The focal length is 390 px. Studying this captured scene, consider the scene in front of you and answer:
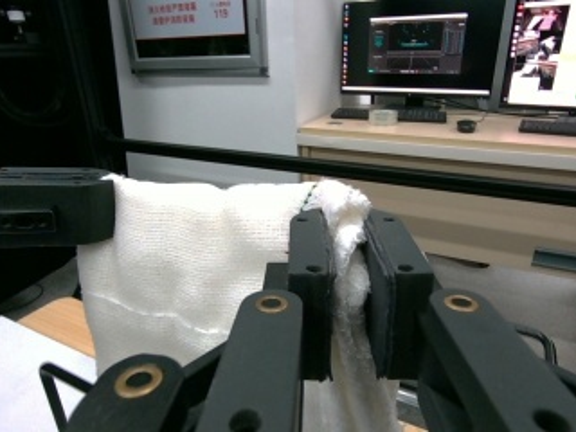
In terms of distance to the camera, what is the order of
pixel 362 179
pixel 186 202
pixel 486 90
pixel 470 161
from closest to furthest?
pixel 186 202 < pixel 362 179 < pixel 470 161 < pixel 486 90

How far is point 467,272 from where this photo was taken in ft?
5.956

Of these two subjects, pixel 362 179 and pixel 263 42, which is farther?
pixel 263 42

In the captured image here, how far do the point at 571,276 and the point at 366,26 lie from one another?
1.178 meters

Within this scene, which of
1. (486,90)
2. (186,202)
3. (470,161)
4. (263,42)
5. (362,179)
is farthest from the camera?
(486,90)

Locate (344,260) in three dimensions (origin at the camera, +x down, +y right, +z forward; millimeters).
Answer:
(10, 14, 93)

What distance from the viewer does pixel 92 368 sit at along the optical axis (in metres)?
0.526

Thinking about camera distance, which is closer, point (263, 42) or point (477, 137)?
point (477, 137)

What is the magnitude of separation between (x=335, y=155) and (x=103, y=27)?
884 millimetres

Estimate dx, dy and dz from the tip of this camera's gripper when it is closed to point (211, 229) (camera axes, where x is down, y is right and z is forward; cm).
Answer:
(-0.2, -4.2, 3.1)

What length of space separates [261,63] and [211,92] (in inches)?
10.23

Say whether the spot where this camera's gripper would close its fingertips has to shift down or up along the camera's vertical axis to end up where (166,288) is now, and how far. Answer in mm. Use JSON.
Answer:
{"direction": "down", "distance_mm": 22}

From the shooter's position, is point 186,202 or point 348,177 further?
point 348,177

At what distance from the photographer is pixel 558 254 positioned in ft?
3.810

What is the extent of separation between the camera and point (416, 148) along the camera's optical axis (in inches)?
47.61

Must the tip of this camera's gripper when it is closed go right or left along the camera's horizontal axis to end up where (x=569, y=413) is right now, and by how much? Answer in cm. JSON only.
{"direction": "right", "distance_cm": 2.0}

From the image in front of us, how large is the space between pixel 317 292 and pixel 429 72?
1.640 metres

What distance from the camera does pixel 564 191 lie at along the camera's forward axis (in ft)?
2.626

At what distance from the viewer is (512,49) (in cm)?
131.7

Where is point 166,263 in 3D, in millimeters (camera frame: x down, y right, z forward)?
(18, -45, 150)

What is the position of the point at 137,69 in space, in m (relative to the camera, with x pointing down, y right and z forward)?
(-0.592, -0.604, 1.602)

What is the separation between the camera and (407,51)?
151.8cm

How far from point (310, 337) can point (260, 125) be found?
1427mm

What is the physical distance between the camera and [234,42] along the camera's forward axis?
1.366 meters

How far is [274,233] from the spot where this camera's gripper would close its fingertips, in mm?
24

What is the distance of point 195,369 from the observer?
0.063 meters

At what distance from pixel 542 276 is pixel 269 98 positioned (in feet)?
4.835
